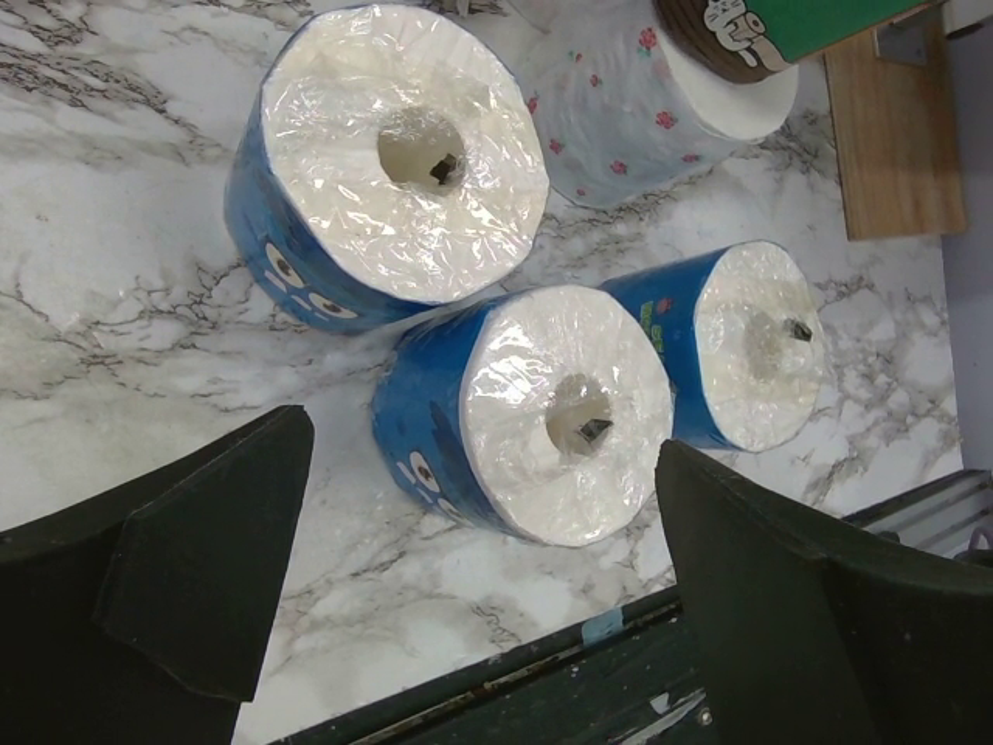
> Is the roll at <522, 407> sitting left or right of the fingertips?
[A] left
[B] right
B
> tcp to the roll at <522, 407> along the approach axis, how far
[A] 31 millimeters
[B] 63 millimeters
B
